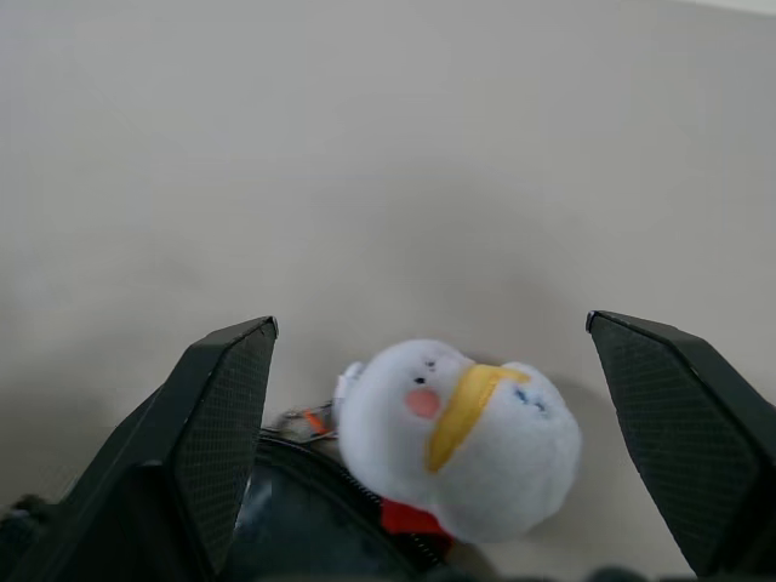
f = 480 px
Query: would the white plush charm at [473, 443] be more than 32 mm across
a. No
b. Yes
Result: b.
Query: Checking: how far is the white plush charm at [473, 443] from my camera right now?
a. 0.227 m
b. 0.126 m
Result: b.
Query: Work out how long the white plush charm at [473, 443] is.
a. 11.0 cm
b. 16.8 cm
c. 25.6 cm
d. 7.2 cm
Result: d.
